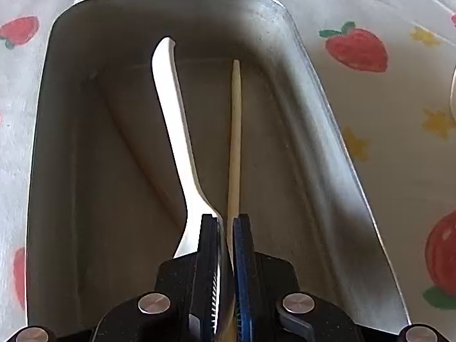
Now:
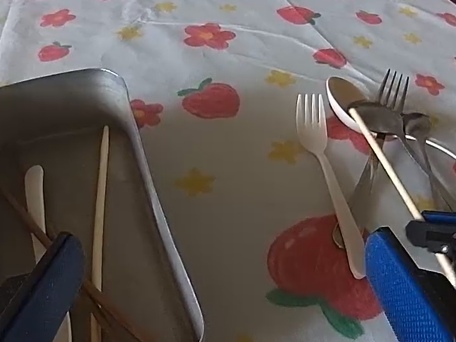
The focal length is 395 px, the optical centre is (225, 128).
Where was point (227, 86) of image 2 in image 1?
[372, 34]
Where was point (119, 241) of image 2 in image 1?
[262, 211]
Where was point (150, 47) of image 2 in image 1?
out of view
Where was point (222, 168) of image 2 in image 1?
[377, 132]
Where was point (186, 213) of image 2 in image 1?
hidden
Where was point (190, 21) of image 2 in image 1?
out of view
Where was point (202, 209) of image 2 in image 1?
hidden
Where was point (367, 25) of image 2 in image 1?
out of view
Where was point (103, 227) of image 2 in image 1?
[241, 191]
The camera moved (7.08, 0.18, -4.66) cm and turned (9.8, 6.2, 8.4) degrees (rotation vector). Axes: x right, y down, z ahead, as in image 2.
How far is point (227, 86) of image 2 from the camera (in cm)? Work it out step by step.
In image 1: (372, 34)
Lens distortion: too large to triangulate
Depth ≈ 34.7 cm
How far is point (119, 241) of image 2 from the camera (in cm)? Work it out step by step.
In image 1: (262, 211)
Lens distortion: too large to triangulate
Depth ≈ 22.8 cm
